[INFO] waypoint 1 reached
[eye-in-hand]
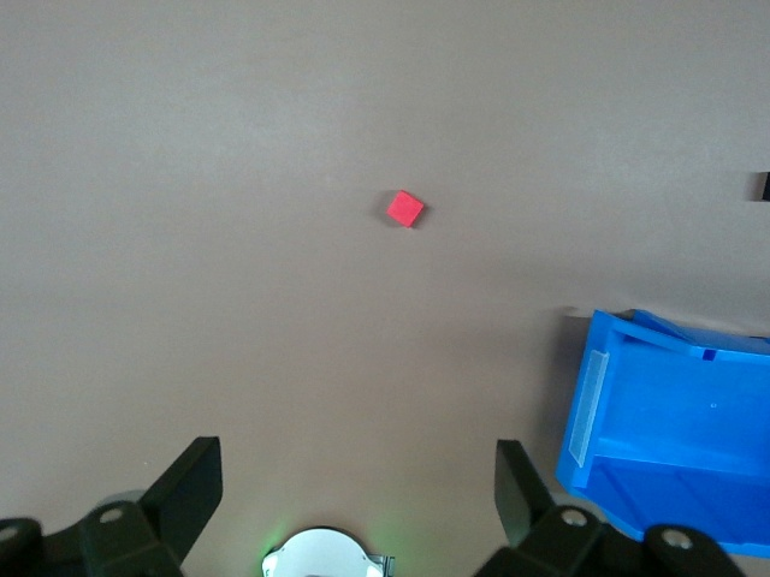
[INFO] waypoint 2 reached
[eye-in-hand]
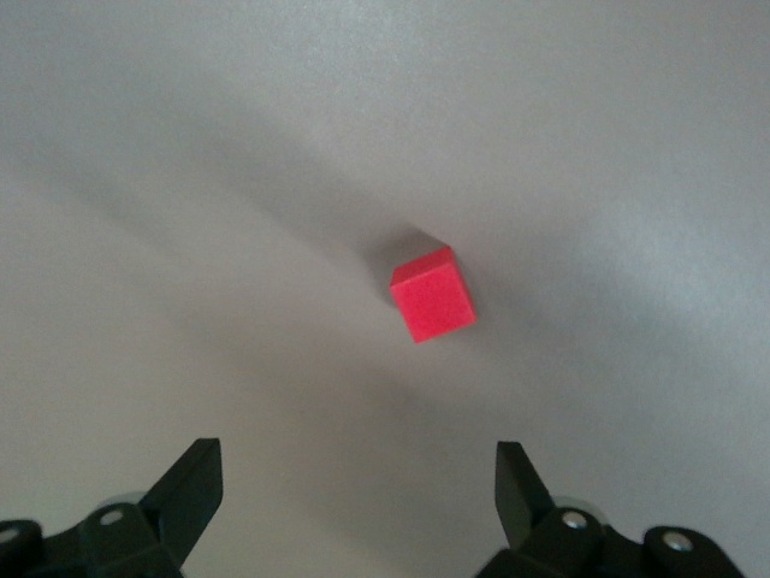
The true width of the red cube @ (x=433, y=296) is 33 millimetres.
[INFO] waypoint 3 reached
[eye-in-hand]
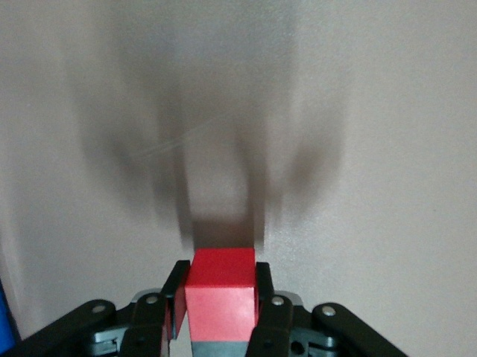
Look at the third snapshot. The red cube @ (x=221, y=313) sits 134 millimetres from the camera.
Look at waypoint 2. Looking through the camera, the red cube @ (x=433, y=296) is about 217 millimetres away.
